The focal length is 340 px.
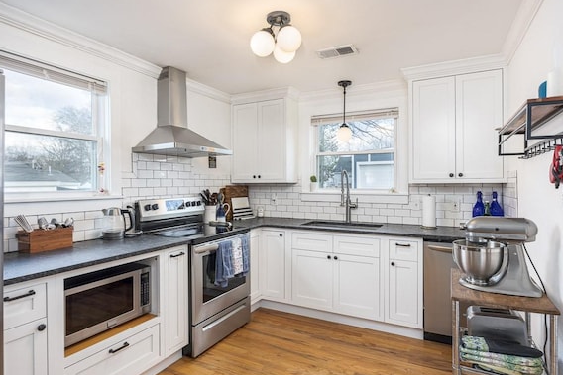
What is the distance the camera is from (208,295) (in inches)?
109

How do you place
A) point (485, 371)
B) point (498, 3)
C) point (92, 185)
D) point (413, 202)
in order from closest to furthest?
point (485, 371), point (498, 3), point (92, 185), point (413, 202)

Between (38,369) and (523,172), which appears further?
(523,172)

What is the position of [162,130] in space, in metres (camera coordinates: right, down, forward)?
(-1.09, -0.53, 3.06)

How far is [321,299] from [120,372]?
1868 mm

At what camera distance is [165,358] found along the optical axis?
243cm

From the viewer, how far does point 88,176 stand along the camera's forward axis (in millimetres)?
2670

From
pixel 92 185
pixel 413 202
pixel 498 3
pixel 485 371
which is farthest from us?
pixel 413 202

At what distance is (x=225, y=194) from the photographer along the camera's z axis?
159 inches

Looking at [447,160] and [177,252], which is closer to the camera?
[177,252]

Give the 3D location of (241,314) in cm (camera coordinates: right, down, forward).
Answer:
(-38, 119, 317)

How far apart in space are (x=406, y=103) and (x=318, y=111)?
3.26ft

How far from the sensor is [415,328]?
2.96 metres

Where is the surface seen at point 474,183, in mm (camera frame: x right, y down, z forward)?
(1783, -37, 3139)

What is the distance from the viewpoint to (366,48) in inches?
106

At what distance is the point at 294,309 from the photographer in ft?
11.6

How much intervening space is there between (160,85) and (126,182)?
0.97m

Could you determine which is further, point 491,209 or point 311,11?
point 491,209

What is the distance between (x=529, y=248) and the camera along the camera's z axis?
7.17ft

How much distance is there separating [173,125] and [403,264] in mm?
2446

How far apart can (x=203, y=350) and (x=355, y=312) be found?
1.41 metres

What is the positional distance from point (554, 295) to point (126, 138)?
3054mm

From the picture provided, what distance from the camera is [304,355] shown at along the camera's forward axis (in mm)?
2682
